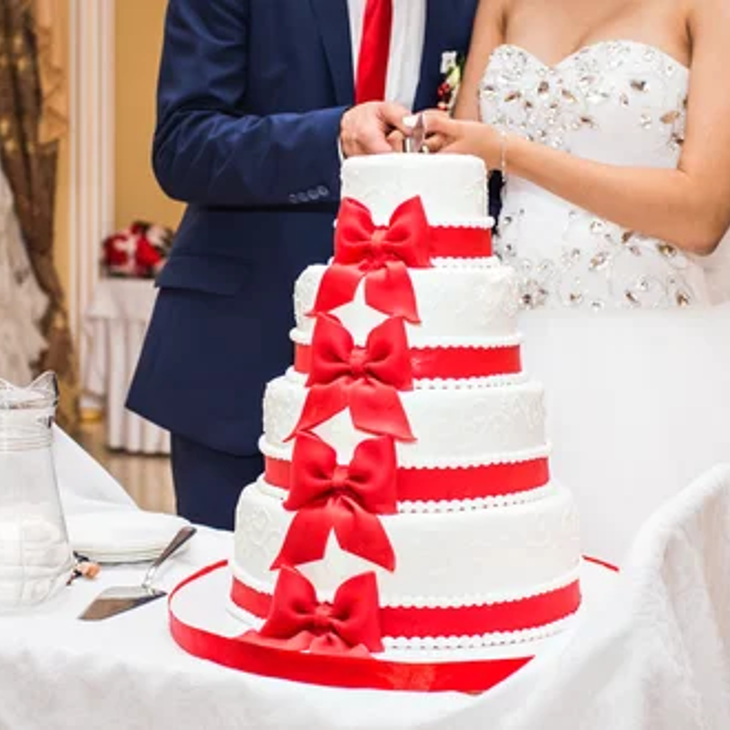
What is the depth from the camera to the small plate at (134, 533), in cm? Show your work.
Opposite edges: (66, 524), (188, 524)
True size across the line of sight ~ 15.8 cm
Apparent size = 188 - 66 = 122 px
Focal length ~ 1510 px
Distance from the camera = focal length * true size / apparent size = 1510 * 15.8 / 122 = 195.6 cm
